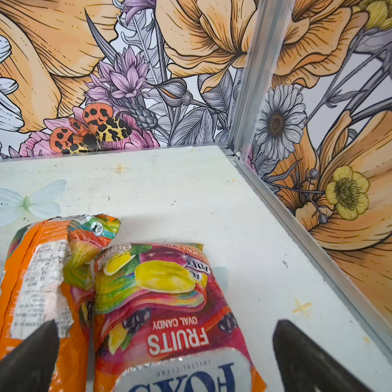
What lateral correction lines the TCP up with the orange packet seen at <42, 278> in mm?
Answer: left 80
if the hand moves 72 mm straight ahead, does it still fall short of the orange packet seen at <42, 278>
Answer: no
